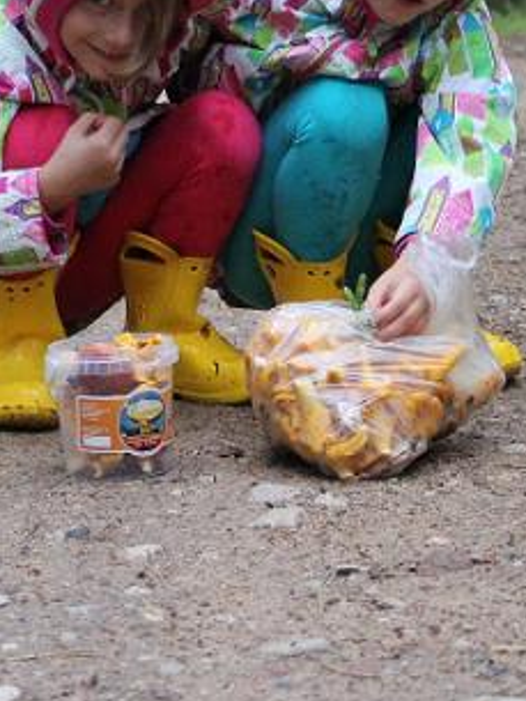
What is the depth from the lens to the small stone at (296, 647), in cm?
224.8
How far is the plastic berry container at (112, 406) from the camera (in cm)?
301.0
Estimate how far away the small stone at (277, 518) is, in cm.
275.4
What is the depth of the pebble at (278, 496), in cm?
289.3
